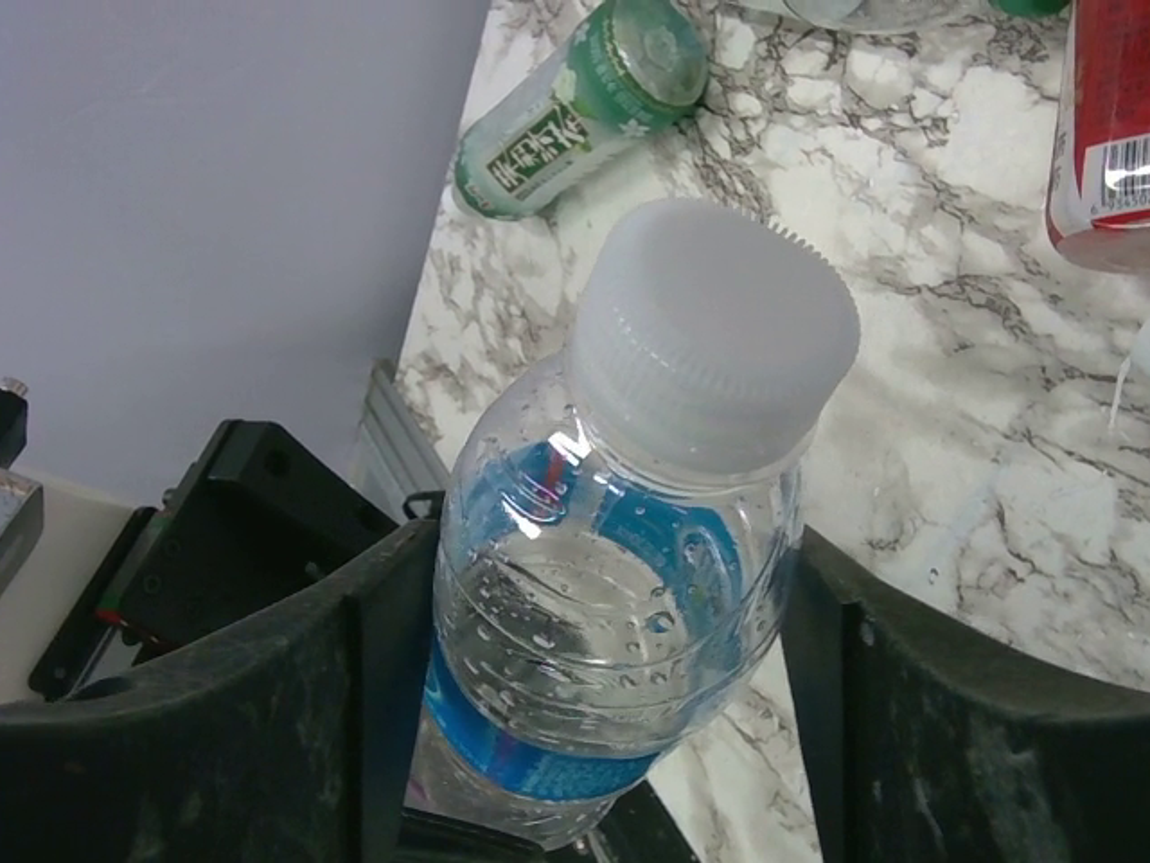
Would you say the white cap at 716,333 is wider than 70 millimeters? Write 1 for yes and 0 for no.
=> 0
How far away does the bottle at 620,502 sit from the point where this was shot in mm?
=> 108 millimeters
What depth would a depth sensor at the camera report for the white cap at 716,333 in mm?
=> 92 millimeters
